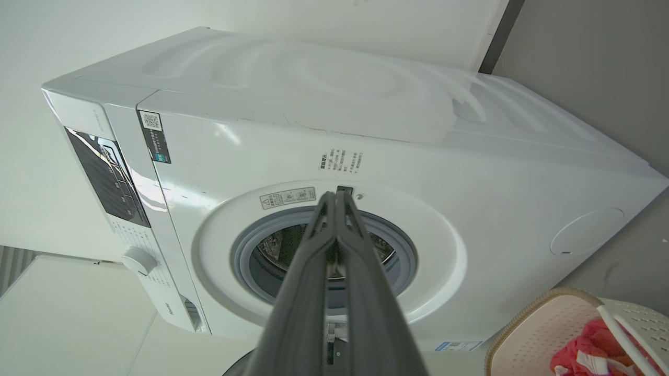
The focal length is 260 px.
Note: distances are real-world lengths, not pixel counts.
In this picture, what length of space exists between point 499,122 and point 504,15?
540 millimetres

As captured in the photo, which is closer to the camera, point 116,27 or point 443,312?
point 443,312

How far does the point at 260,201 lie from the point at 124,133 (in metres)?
0.176

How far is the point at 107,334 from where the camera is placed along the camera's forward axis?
1.039 meters

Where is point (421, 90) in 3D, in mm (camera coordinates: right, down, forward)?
(166, -175, 480)

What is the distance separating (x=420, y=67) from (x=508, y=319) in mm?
644

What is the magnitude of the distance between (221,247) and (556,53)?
2.711 feet

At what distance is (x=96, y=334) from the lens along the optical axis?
40.61 inches

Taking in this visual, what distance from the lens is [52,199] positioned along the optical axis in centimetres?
105.1

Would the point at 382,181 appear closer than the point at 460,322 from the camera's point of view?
Yes

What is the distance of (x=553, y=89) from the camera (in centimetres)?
57.7

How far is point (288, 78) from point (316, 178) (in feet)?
0.629

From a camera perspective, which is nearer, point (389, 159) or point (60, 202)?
point (389, 159)

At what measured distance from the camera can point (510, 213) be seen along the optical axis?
361mm

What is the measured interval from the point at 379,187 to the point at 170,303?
51.9 centimetres

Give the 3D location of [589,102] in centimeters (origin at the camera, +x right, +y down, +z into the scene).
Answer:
(51.1, -16.1, 49.0)

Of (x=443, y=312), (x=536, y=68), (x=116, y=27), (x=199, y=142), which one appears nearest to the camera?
(x=199, y=142)

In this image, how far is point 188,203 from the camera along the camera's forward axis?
1.151 feet

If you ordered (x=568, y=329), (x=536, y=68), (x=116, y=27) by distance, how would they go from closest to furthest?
(x=568, y=329)
(x=536, y=68)
(x=116, y=27)

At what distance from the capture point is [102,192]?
0.359 m

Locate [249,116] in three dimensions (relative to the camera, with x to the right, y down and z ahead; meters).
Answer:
(-0.091, -0.074, 0.285)

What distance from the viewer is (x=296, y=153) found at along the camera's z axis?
11.75 inches

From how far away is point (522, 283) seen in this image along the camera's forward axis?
1.560 feet
